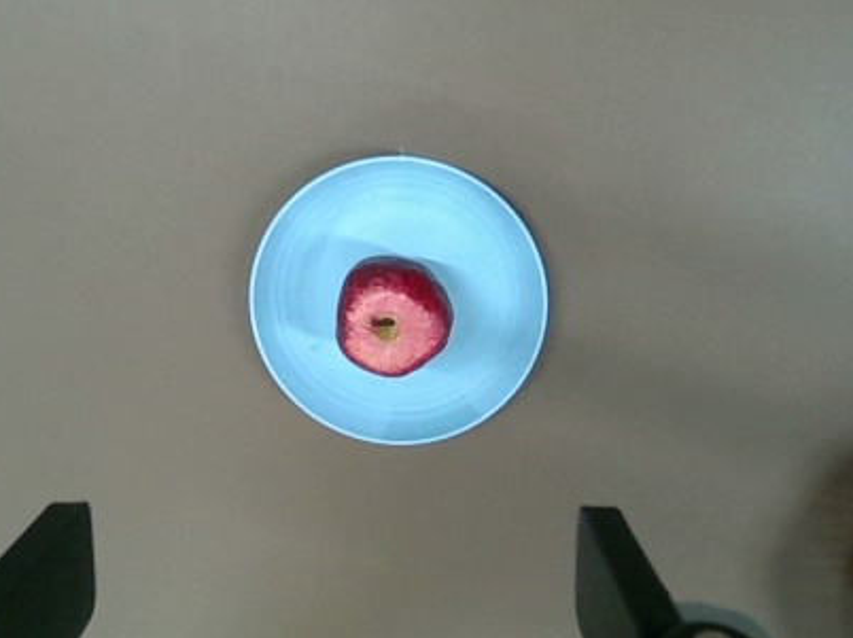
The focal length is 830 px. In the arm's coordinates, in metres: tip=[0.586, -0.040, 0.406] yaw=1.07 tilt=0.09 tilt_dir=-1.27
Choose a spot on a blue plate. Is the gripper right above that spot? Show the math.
Blue plate: at (308, 297)
Spot straight below the gripper: (404, 261)
Error right in the image ≈ -0.069 m
Error up in the image ≈ -0.036 m
Image right, in the arm's axes = (cos(yaw), sin(yaw)) = (cos(1.07), sin(1.07)) = (0.480, 0.877)
Image up, in the arm's axes = (-sin(yaw), cos(yaw)) = (-0.877, 0.480)
Move = error right * image right + error up * image up = -0.069 * (0.480, 0.877) + (-0.036) * (-0.877, 0.480) = (-0.002, -0.078) m
Goal = tip + move = (0.586, -0.040) + (-0.002, -0.078) = (0.584, -0.118) m
Length of the move = sqrt((-0.002)^2 + (-0.078)^2) = 0.078 m
Lined up (within 0.02 m)? 0.078 >= 0.02, so no
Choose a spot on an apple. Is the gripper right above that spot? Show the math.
Apple: at (393, 321)
Spot straight below the gripper: (404, 261)
Error right in the image ≈ -0.006 m
Error up in the image ≈ -0.034 m
Image right, in the arm's axes = (cos(yaw), sin(yaw)) = (cos(1.07), sin(1.07)) = (0.480, 0.877)
Image up, in the arm's axes = (-sin(yaw), cos(yaw)) = (-0.877, 0.480)
Move = error right * image right + error up * image up = -0.006 * (0.480, 0.877) + (-0.034) * (-0.877, 0.480) = (0.027, -0.022) m
Goal = tip + move = (0.586, -0.040) + (0.027, -0.022) = (0.613, -0.062) m
Length of the move = sqrt(0.027^2 + (-0.022)^2) = 0.035 m
Lined up (within 0.02 m)? 0.035 >= 0.02, so no
